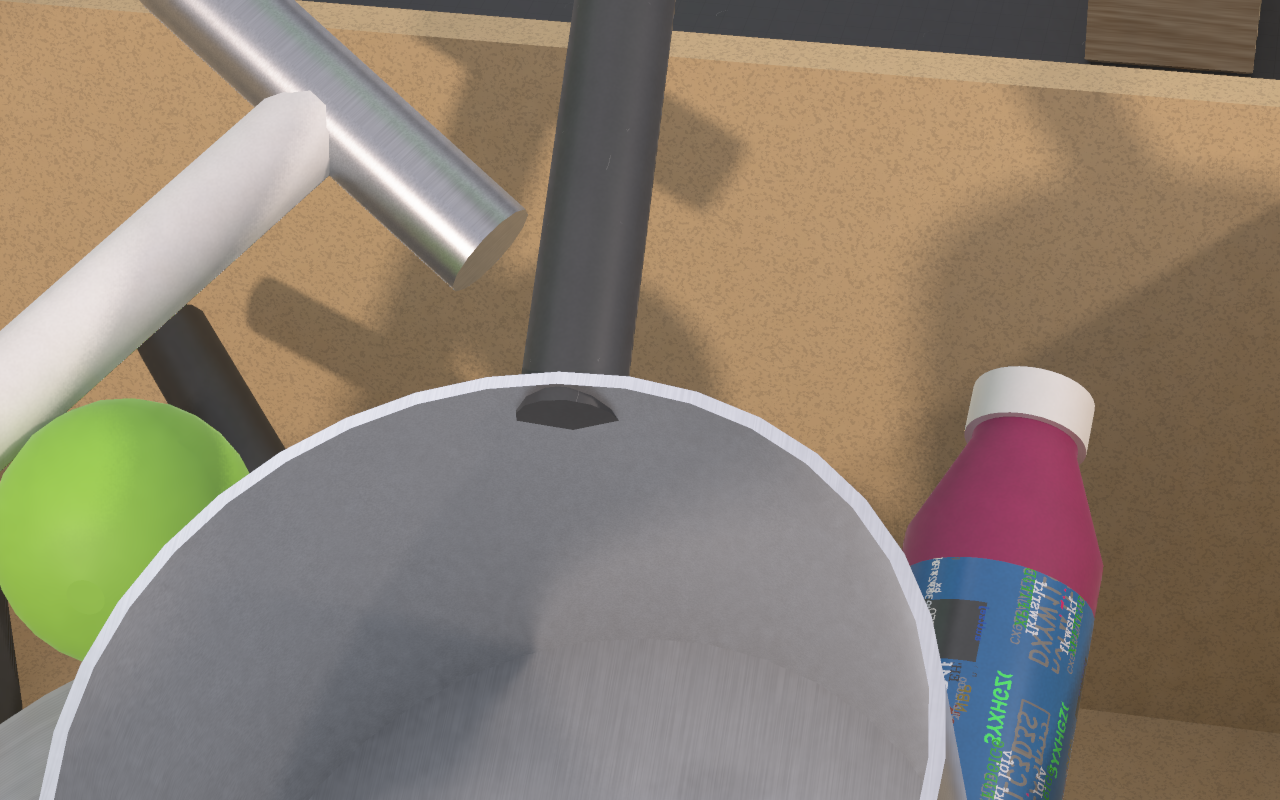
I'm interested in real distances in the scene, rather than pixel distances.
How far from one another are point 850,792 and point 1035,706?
63mm

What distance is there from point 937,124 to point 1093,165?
0.141 feet

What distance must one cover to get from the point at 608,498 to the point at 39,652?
0.377 meters

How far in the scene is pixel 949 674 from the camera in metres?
0.649

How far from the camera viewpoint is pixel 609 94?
600 millimetres

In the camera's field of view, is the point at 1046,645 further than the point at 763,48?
No

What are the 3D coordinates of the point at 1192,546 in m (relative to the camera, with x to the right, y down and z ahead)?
(0.161, 0.043, 0.838)

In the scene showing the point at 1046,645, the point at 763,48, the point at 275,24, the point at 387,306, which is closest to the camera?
the point at 1046,645

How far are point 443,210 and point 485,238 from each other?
1.2cm

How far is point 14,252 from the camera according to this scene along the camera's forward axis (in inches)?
34.38

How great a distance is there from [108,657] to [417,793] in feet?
0.318

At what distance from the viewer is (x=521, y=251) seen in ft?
2.723

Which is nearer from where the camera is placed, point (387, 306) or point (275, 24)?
point (275, 24)

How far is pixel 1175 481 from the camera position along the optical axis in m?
0.825

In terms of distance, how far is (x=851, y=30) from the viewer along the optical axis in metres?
2.580

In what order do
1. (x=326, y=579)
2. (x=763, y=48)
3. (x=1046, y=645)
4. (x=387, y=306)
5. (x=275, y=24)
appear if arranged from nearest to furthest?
(x=326, y=579) < (x=1046, y=645) < (x=275, y=24) < (x=763, y=48) < (x=387, y=306)

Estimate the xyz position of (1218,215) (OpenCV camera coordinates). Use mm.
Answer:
(155, -49, 771)

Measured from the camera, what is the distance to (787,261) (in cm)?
81.1

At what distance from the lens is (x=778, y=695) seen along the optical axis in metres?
0.625

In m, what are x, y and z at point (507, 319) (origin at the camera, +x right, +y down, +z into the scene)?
(-0.039, -0.024, 0.846)

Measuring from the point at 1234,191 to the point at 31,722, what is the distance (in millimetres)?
342

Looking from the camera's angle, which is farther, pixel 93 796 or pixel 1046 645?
pixel 1046 645

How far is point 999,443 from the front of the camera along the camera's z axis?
0.687m
